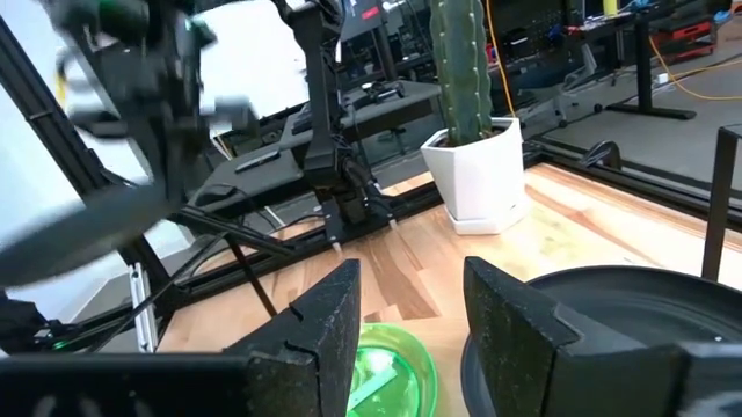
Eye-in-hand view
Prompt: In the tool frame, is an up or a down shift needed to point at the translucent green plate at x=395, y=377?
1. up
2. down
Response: 2

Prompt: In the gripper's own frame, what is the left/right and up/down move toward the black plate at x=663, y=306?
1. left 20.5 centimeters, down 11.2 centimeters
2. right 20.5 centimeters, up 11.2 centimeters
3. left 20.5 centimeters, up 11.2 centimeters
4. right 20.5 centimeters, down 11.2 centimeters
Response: 4

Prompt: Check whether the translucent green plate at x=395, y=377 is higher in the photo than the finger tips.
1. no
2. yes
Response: 1

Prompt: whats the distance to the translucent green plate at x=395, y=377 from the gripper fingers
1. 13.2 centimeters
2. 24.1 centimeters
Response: 2

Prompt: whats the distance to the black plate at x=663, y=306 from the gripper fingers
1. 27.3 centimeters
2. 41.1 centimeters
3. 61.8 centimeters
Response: 1

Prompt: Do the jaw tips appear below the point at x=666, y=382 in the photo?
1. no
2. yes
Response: 1

